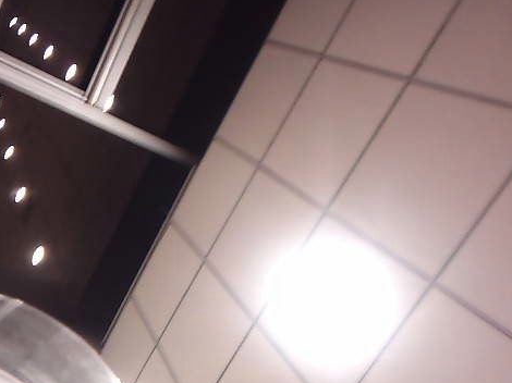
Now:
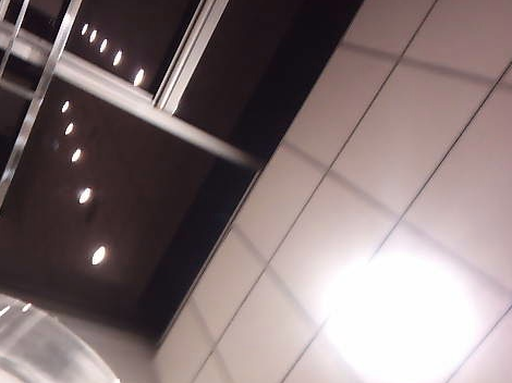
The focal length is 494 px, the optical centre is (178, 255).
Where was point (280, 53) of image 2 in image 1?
[210, 50]
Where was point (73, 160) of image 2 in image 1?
[5, 158]
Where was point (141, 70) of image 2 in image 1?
[72, 65]
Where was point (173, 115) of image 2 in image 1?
[106, 112]
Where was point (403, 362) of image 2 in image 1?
[334, 346]
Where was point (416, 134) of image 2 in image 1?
[339, 128]
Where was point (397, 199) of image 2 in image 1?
[323, 192]
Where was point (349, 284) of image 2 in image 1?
[282, 274]
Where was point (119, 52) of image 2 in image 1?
[50, 46]
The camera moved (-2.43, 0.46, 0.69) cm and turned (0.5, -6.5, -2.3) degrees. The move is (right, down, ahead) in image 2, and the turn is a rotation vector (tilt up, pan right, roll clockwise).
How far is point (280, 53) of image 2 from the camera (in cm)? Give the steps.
Same point in image 1: (210, 50)
Lens distortion: small
With the camera's turn undone = (210, 50) rotated by (-0.5, 6.5, 2.3) degrees = (275, 55)
Parallax in x = 275 − 280 = -5 px, too small to triangulate
Depth ≈ 289.6 cm
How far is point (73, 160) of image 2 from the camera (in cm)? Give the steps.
Same point in image 1: (5, 158)
Lens distortion: small
With the camera's turn undone = (5, 158) rotated by (-0.5, 6.5, 2.3) degrees = (70, 160)
Parallax in x = 70 − 73 = -3 px, too small to triangulate
Depth ≈ 287.6 cm
